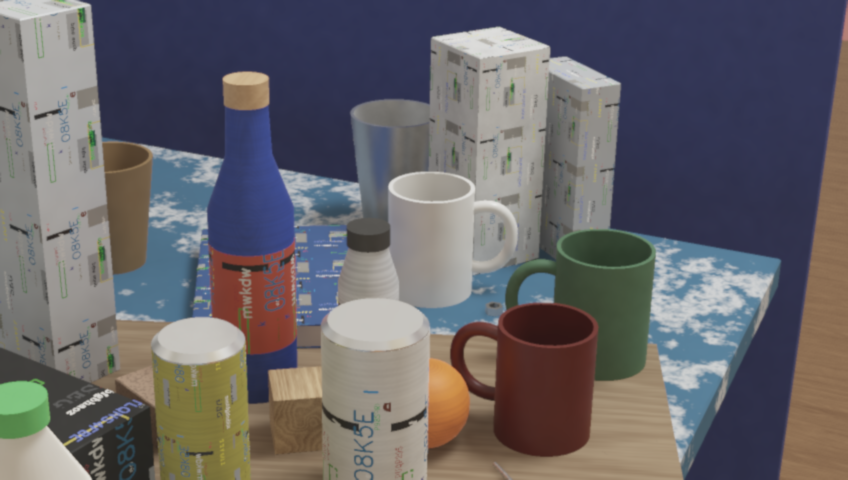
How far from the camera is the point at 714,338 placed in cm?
107.5

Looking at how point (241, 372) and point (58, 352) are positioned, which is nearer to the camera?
point (241, 372)

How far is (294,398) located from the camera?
89.5 cm

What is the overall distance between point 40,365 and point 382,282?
0.750ft

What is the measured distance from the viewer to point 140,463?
82.8cm

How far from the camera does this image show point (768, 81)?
128.7cm

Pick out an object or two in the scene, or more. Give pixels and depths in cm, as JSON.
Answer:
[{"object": "can", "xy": [375, 391], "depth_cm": 80.8}, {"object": "cup", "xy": [388, 148], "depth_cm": 120.3}]

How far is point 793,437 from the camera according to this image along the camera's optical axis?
2538 mm

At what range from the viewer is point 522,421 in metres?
0.906

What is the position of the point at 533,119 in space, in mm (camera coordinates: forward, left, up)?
(1149, -92, 102)

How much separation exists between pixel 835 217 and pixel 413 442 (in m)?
2.912

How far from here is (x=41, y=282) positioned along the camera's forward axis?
37.02 inches

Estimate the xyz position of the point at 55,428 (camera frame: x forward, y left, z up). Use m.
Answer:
(0.796, 0.215, -0.110)

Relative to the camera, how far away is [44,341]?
96.1cm

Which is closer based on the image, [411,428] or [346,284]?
[411,428]

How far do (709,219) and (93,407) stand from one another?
73.7 cm

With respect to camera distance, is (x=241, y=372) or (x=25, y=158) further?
(x=25, y=158)

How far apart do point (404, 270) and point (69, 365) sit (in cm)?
28.2
